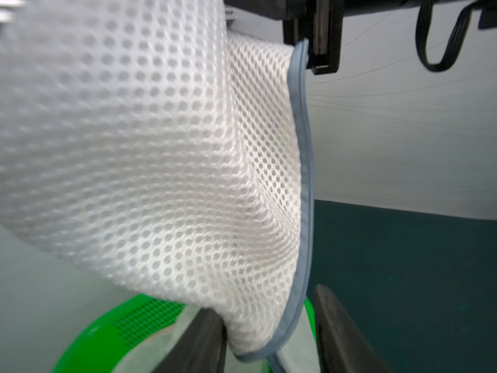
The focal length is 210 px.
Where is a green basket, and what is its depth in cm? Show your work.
Position in the image: (143, 315)
Edges: (101, 316), (128, 351)
Size in the image = √((128 - 101)² + (351 - 316)²) = 44 px
Actual size ≈ 8.0 cm
Distance from the camera = focal length · actual size / size in the image = 210 · 8.0 / 44 = 38.2 cm
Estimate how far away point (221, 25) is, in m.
0.07
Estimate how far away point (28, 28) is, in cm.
4.3
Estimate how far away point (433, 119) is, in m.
0.46
